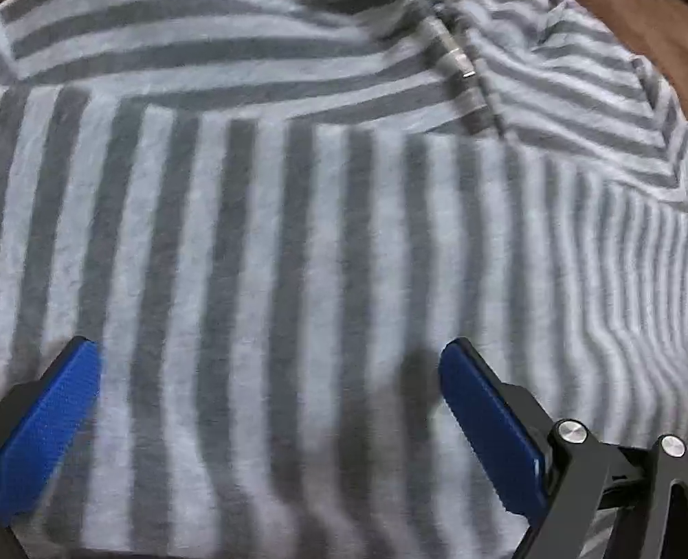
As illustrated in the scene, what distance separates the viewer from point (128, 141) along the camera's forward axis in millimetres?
103

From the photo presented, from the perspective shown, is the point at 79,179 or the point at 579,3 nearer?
the point at 79,179

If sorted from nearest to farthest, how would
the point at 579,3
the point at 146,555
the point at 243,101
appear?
the point at 146,555 < the point at 243,101 < the point at 579,3

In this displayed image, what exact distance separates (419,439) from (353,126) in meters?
0.095

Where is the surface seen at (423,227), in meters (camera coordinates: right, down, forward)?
(0.023, -0.015, 0.122)

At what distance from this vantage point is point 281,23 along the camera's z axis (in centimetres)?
13.0

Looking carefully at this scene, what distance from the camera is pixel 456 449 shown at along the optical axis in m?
0.115

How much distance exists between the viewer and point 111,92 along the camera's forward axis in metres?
0.105

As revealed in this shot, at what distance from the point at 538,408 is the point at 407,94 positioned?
10.9cm

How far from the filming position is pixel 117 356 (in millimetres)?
95

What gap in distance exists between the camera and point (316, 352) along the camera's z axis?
11.0cm

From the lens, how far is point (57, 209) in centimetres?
9.4

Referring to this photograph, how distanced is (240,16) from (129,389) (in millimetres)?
125

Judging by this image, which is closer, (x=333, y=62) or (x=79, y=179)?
(x=79, y=179)

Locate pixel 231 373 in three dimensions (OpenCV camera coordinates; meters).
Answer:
(-0.028, 0.024, 0.103)

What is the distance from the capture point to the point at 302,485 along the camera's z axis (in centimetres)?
10.0

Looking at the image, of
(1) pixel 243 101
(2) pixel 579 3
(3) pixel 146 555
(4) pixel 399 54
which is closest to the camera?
(3) pixel 146 555

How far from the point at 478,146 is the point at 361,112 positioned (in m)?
0.041

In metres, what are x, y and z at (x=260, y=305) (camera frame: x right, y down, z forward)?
(-0.022, 0.007, 0.109)

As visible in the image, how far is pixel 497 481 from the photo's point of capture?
8.2cm

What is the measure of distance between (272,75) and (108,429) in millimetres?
118

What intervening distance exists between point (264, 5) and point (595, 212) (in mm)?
152

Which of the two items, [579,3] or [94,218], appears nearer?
[94,218]
